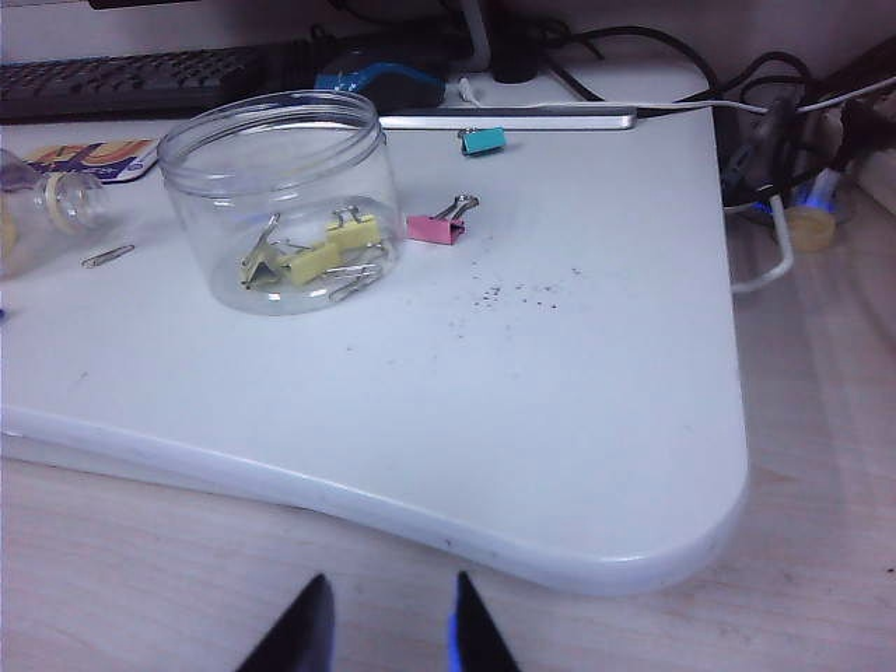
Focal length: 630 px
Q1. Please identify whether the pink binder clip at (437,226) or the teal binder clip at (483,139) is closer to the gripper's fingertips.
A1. the pink binder clip

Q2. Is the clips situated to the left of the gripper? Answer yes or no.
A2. yes

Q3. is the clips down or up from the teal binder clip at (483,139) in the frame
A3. down

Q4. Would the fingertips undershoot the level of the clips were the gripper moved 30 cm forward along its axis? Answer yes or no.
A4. no

